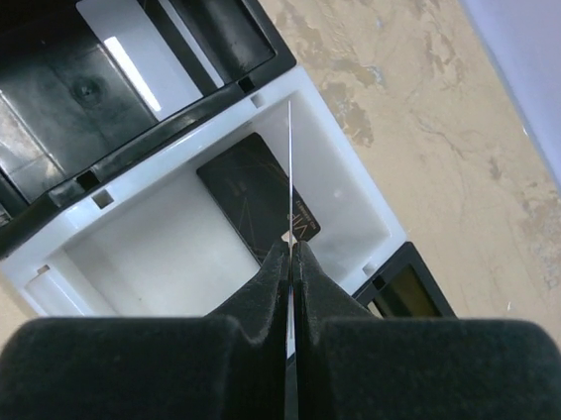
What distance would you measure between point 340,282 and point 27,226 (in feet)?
0.507

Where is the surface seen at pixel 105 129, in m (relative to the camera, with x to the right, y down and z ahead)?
(-0.108, -0.050, 0.243)

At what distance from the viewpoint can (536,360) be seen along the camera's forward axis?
0.103 ft

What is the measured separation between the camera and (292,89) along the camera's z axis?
8.26 inches

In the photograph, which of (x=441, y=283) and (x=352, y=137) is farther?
(x=441, y=283)

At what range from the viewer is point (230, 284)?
0.873ft

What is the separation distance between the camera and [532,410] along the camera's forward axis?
29 mm

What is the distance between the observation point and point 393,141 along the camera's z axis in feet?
1.093

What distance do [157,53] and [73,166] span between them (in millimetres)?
90

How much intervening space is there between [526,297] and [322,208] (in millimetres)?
264

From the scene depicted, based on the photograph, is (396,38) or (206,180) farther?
(396,38)

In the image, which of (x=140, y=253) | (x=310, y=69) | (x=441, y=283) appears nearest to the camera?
(x=140, y=253)

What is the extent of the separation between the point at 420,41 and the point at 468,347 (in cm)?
38.1

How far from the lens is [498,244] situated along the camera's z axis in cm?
37.3

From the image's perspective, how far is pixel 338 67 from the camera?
0.316 m

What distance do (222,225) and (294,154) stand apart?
6.9 cm

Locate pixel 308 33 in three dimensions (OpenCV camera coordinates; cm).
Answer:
(2.3, -14.1, 30.7)

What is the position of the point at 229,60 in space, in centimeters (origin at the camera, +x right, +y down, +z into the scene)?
(-3.4, -9.9, 25.9)

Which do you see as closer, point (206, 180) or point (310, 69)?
point (206, 180)

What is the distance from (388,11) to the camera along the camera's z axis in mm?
341

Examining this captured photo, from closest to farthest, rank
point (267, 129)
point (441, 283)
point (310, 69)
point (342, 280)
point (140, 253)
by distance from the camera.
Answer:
point (342, 280) → point (140, 253) → point (267, 129) → point (310, 69) → point (441, 283)

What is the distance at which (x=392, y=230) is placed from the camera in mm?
229

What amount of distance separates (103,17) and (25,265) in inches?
6.29
